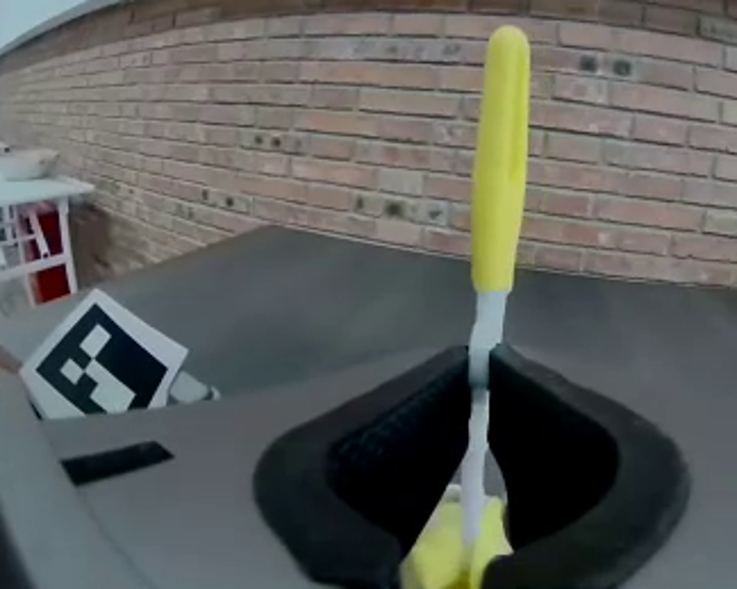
Determine whether pixel 376,346 or pixel 349,57 is closer to the camera. Reply in plain English.
The nearer one is pixel 376,346.

Which is closest to the camera between pixel 374,305 and pixel 308,51? Reply in plain English.
Pixel 374,305 is nearer the lens.

Which of these two is further from the camera: pixel 369,80, pixel 278,214? Reply in plain English.
That would be pixel 278,214.

what is distance of pixel 390,285 to the camera
Reply in plain English.
Looks like 625 millimetres.

